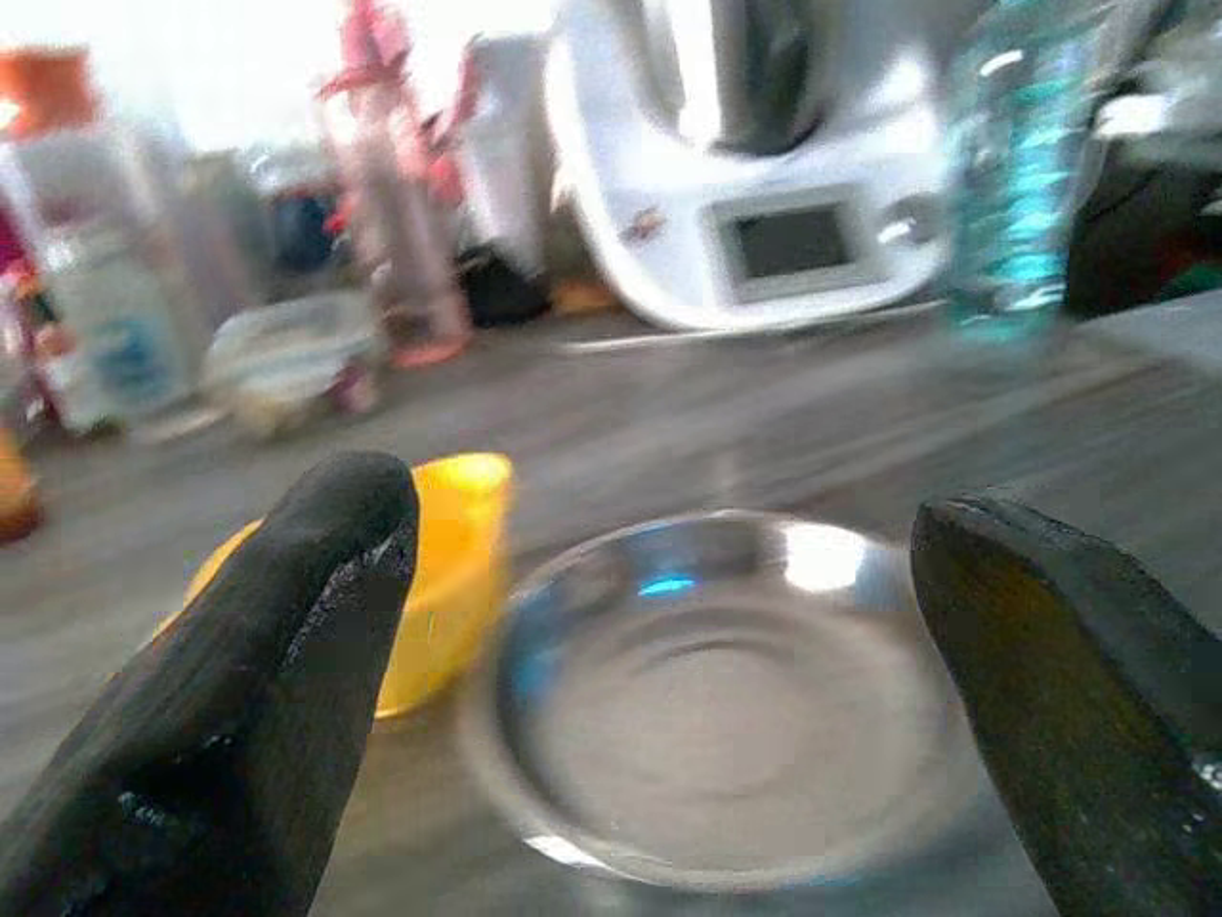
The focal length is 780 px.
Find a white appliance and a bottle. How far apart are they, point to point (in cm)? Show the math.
White appliance: at (722, 224), depth ≈ 56.2 cm
Bottle: at (1020, 100), depth ≈ 45.0 cm
Gap in the image plane ≈ 16.3 cm
Depth gap = 56.2 − 45.0 = 11.2 cm
Straight-line distance = √(gap in the image plane² + depth gap²) = √(16.3² + 11.2²) = 19.8 cm
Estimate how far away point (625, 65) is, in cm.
60.6
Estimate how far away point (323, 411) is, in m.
0.509
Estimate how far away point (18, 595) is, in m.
0.377
